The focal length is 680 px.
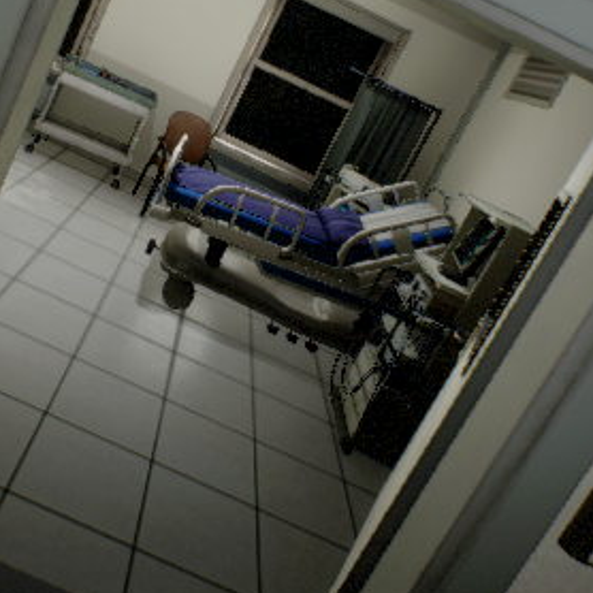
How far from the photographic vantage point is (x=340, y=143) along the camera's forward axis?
624 centimetres

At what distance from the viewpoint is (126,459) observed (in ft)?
9.80

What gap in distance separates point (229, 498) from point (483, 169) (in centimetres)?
362

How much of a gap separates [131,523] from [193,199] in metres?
2.01

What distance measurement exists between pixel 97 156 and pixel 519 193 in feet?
12.6

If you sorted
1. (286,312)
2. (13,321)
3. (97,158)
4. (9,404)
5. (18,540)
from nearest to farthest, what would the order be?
(18,540) → (9,404) → (13,321) → (286,312) → (97,158)

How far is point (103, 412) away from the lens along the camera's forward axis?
10.4 feet

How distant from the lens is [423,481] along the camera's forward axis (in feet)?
7.54

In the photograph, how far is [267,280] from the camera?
187 inches

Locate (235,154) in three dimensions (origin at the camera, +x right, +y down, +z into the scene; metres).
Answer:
(-0.62, -1.41, 6.55)

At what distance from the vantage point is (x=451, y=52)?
634cm

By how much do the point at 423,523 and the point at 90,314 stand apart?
7.69ft

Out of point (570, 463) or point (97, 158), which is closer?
point (570, 463)

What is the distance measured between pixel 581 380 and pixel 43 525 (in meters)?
1.78

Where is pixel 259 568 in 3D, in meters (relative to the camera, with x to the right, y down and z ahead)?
(-0.17, 1.01, 2.89)

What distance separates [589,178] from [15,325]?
2658 millimetres

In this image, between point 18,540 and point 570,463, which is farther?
point 18,540

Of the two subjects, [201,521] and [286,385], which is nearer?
[201,521]

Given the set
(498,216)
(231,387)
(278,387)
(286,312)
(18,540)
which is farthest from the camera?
(286,312)

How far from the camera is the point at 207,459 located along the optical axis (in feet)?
10.8

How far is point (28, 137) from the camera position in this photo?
6094 mm

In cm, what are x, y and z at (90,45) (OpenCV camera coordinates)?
(-197, -239, 601)

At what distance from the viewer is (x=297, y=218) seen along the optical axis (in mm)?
4433
